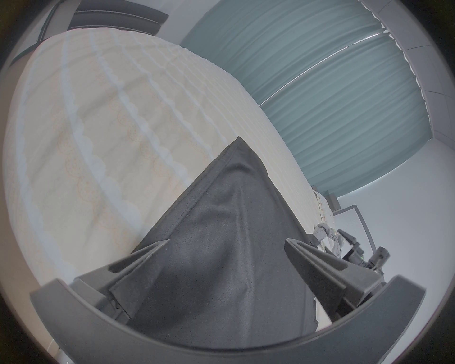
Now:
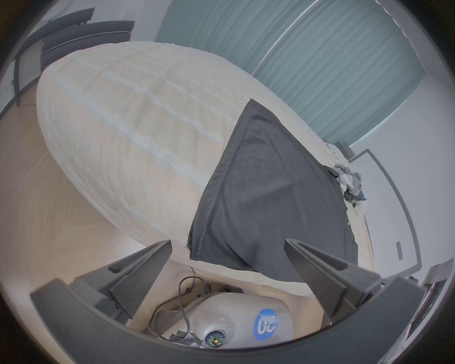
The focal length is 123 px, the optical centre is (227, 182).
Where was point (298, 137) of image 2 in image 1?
[285, 191]
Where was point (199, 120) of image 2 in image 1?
[120, 176]
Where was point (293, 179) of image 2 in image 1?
[252, 273]
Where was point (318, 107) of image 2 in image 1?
[316, 153]
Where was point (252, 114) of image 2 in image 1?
[228, 163]
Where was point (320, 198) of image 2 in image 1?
[286, 283]
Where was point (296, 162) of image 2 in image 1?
[268, 239]
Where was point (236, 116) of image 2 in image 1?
[199, 166]
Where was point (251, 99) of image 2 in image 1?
[238, 138]
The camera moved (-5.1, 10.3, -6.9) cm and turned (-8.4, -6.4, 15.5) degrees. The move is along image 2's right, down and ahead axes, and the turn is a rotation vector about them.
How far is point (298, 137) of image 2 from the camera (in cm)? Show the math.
In image 1: (285, 191)
Lens distortion: too large to triangulate
Depth by eye ≈ 46.8 cm
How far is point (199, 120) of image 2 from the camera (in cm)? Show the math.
In image 1: (120, 176)
Lens distortion: too large to triangulate
Depth by eye ≈ 17.9 cm
